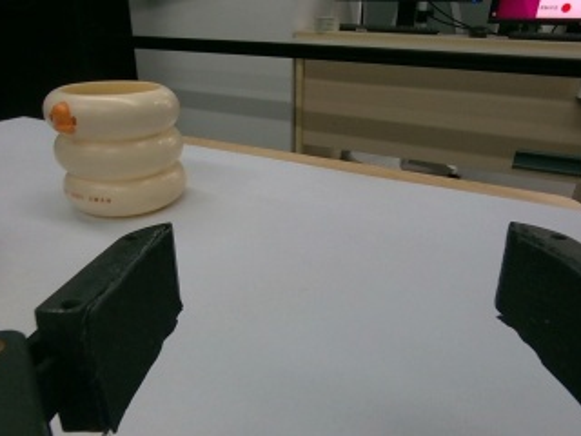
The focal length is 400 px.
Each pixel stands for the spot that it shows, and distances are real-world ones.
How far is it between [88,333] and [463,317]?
0.212m

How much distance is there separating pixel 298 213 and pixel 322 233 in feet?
0.130

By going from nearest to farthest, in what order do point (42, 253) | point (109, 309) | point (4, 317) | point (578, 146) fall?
point (109, 309)
point (4, 317)
point (42, 253)
point (578, 146)

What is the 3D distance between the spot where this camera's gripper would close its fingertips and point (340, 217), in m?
0.231

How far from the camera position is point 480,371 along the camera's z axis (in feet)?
0.619

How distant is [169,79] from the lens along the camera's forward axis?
168.5cm

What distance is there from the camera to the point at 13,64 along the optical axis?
136.0cm

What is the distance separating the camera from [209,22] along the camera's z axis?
150.3 cm

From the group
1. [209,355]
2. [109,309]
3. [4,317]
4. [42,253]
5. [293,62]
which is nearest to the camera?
[109,309]

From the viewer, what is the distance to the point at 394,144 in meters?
1.452

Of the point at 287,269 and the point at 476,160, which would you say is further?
the point at 476,160

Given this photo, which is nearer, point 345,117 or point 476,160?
point 476,160

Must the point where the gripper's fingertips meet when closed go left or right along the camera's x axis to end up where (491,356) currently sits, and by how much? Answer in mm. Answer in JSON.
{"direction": "right", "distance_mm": 90}

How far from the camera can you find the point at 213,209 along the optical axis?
35.1cm

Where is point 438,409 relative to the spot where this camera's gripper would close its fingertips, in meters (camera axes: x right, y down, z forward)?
(0.052, 0.078, 0.058)

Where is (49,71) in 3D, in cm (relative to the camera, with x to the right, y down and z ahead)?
(-87.4, -53.2, 145.4)

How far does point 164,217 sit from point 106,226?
4.5 centimetres

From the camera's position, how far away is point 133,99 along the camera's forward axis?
11.79 inches

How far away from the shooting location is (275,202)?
0.366 m

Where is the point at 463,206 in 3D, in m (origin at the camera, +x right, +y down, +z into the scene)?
(0.163, -0.011, 0.364)

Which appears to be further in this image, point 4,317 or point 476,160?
point 476,160

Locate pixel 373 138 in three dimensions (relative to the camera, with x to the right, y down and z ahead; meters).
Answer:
(0.312, -0.298, 1.476)

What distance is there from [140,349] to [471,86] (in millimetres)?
1401

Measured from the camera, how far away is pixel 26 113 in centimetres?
143.3

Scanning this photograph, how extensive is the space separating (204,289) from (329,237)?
0.108m

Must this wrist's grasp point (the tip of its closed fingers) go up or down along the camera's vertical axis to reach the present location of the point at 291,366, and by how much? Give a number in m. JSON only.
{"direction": "down", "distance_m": 0.066}
